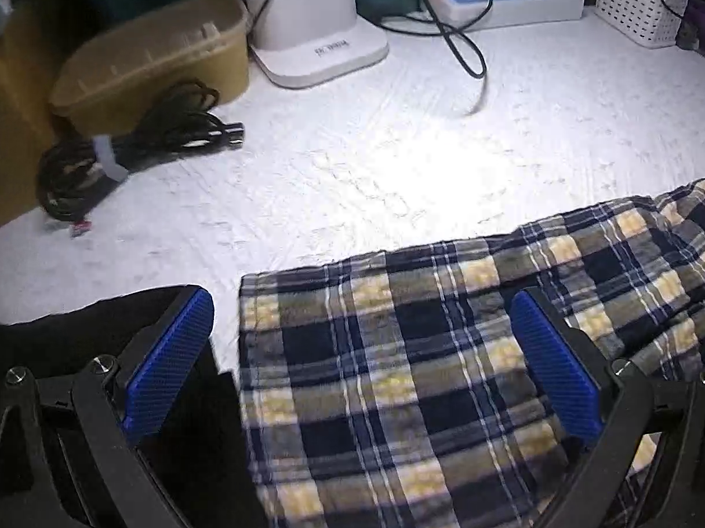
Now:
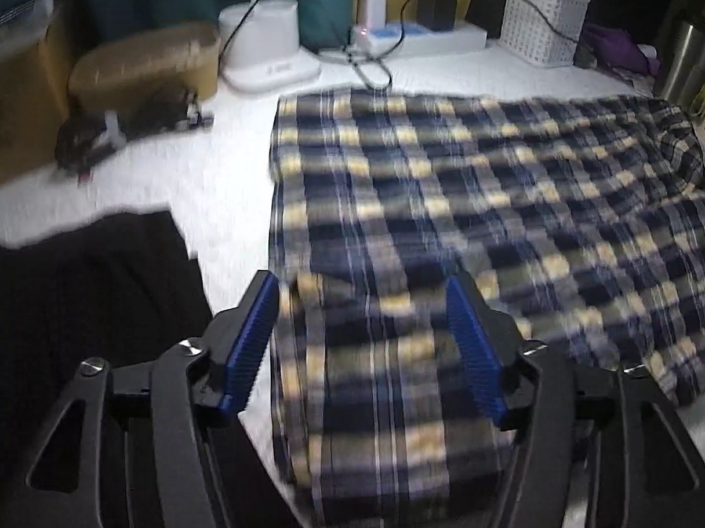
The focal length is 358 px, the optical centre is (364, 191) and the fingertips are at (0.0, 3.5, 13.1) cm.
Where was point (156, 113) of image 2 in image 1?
[163, 130]
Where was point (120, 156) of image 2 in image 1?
[122, 192]
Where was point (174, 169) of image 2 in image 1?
[189, 211]
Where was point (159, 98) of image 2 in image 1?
[165, 107]
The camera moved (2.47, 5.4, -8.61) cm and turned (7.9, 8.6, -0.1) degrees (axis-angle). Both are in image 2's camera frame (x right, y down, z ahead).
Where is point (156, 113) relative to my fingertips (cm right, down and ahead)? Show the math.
Same point in image 1: (163, 130)
Lens distortion: too large to triangulate
Estimated depth ≈ 26.9 cm
Right of the camera ≈ -18.2 cm
Down from the camera ≈ -6.9 cm
Offset = (right, down, depth) − fingertips = (-18.2, -6.9, 26.9) − (0.0, 3.5, 13.1) = (-18.2, -10.4, 13.8) cm
Between the fingers? no
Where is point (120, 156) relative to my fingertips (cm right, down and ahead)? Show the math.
Same point in image 1: (122, 192)
Lens distortion: too large to triangulate
Estimated depth ≈ 25.2 cm
Right of the camera ≈ -20.8 cm
Down from the camera ≈ -3.1 cm
Offset = (right, down, depth) − fingertips = (-20.8, -3.1, 25.2) − (0.0, 3.5, 13.1) = (-20.8, -6.6, 12.1) cm
Between the fingers? no
